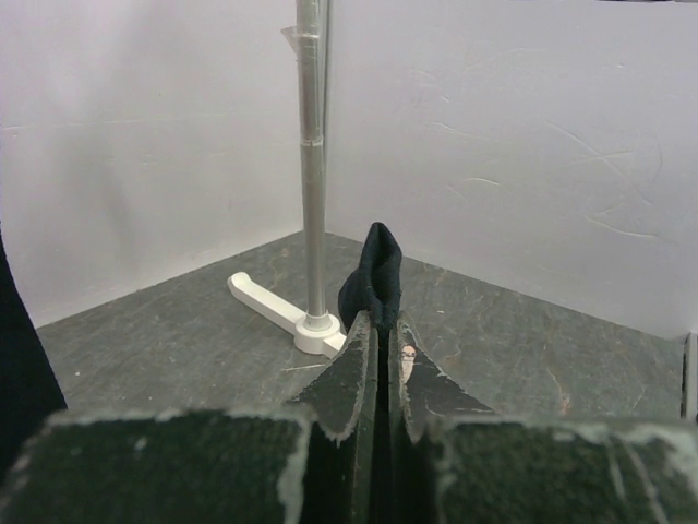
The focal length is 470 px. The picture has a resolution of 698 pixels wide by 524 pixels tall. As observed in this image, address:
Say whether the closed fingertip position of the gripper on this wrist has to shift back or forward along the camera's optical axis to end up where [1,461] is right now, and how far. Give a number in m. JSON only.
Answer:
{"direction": "forward", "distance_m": 0.077}

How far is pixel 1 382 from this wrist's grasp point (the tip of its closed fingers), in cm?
17.8

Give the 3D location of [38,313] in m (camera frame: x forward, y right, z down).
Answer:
(0.636, -0.395, 0.066)

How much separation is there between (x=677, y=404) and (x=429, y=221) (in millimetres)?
495

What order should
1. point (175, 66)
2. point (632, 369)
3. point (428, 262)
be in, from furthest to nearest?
1. point (428, 262)
2. point (175, 66)
3. point (632, 369)

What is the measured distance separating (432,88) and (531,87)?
0.172m

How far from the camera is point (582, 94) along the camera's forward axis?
666 mm

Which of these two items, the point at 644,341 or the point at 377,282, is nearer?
the point at 377,282

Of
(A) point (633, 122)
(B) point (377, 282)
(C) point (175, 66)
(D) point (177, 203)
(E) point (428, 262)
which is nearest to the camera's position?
(B) point (377, 282)

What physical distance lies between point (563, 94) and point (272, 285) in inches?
21.04

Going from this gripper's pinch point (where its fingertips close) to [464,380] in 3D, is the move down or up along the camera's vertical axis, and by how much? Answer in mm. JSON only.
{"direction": "down", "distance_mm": 122}

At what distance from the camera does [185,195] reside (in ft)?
2.542

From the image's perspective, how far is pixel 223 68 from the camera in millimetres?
766

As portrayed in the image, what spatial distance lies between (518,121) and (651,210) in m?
0.242

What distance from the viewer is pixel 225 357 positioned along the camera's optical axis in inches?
22.75

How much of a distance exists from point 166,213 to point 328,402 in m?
0.736

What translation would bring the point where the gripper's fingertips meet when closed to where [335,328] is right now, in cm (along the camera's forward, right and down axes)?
(45.1, -2.8, 6.4)

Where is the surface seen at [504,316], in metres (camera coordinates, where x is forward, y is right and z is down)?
(0.704, 0.239, 0.083)

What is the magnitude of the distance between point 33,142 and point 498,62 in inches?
25.50

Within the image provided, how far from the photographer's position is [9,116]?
0.566m

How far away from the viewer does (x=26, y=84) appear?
22.43 inches

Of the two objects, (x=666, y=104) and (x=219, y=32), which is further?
(x=219, y=32)

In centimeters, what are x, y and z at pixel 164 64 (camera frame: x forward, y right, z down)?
(68.8, -25.9, -27.8)

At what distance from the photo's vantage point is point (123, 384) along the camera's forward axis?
525 mm

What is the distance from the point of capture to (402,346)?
4.34 inches

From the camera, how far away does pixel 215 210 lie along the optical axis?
2.722 feet

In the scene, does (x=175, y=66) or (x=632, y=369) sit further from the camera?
(x=175, y=66)
